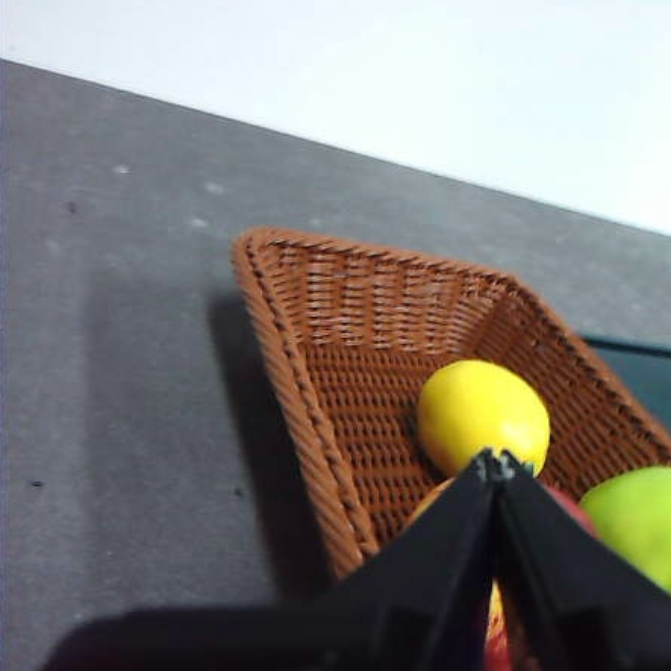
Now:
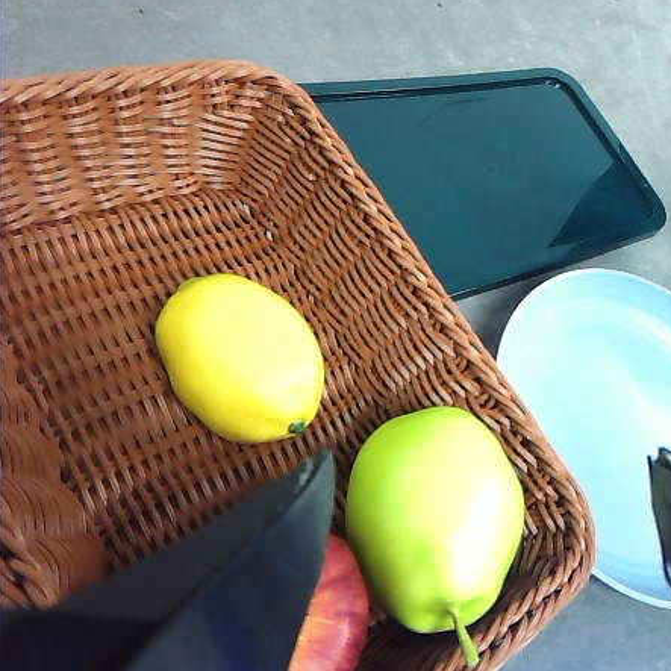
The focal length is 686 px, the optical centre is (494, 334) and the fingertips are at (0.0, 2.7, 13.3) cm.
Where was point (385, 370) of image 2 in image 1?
[590, 483]
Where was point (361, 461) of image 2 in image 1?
[588, 495]
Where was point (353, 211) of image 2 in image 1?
[567, 359]
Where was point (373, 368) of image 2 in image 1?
[580, 483]
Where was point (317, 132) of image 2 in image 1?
[542, 309]
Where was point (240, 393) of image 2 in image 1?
[486, 427]
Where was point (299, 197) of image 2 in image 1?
[520, 360]
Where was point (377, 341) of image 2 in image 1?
[586, 458]
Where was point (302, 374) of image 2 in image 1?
[537, 427]
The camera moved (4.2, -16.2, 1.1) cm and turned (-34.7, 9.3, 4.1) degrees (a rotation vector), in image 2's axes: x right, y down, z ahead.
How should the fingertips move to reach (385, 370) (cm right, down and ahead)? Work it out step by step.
In image 1: (590, 483)
Lens distortion: small
Without the rotation = (590, 483) rotated by (34.7, -9.3, -4.1) degrees = (472, 47)
Parallax in y = 47 − 370 = -323 px
Pixels from centre = 47 − 334 = -287 px
Depth = (focal length × move down − pixels from centre × move ahead) / parallax = (686 × (-16.2) − (-287) × 1.1) / (-323) = (-11113.2 − (-315.7)) / (-323) = -10797.5 / (-323) = 33.4 cm
Right of the camera = (x − centre x) × depth / focal length = (385 − 494) × 33.4 / 686 = -5.3 cm
Down from the camera = (y − centre y) × depth / focal length = (370 − 334) × 33.4 / 686 = 1.8 cm
From the fingertips = (right, down, depth) − fingertips = (-5.3, 1.8, 33.4) − (0.0, 2.7, 13.3) = (-5.3, -0.9, 20.1) cm
Between the fingers? no
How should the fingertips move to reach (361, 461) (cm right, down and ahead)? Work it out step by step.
In image 1: (588, 495)
Lens distortion: small
Without the rotation = (588, 495) rotated by (34.7, -9.3, -4.1) degrees = (470, 60)
Parallax in y = 60 − 461 = -401 px
Pixels from centre = 60 − 334 = -274 px
Depth = (focal length × move down − pixels from centre × move ahead) / parallax = (686 × (-16.2) − (-274) × 1.1) / (-401) = (-11113.2 − (-301.4)) / (-401) = -10811.8 / (-401) = 27.0 cm
Right of the camera = (x − centre x) × depth / focal length = (361 − 494) × 27.0 / 686 = -5.2 cm
Down from the camera = (y − centre y) × depth / focal length = (461 − 334) × 27.0 / 686 = 5.0 cm
From the fingertips = (right, down, depth) − fingertips = (-5.2, 5.0, 27.0) − (0.0, 2.7, 13.3) = (-5.2, 2.3, 13.7) cm
Between the fingers? no
